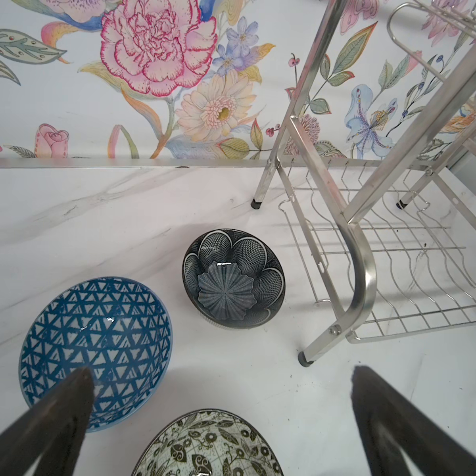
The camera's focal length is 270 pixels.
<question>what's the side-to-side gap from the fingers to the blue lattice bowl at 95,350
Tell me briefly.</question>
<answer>Something like 12.3 cm left.</answer>
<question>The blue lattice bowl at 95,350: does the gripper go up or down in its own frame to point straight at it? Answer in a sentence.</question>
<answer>It's down.</answer>
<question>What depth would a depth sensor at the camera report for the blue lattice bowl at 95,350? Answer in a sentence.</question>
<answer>It's roughly 26.2 cm from the lens.</answer>
